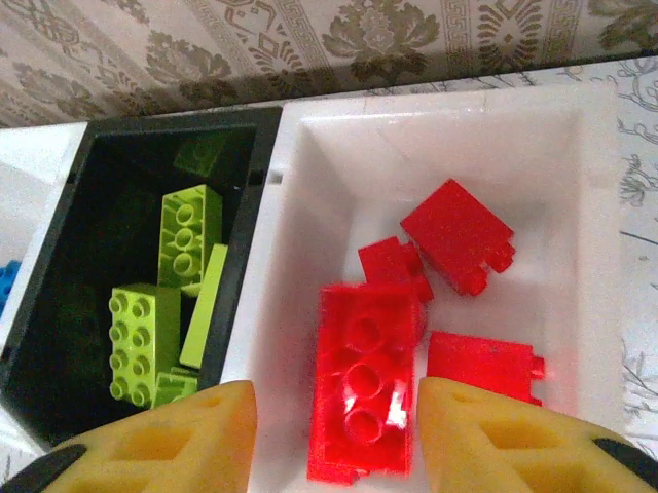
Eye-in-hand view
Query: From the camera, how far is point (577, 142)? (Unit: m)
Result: Looks like 0.129 m.
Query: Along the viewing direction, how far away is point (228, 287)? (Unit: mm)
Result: Close to 154 mm.
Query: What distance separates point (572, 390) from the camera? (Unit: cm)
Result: 11.3 cm from the camera.
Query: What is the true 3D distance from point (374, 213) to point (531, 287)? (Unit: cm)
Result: I get 8.7 cm.
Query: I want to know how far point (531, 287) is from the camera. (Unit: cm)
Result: The depth is 18.8 cm.
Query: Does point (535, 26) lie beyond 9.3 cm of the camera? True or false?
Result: true
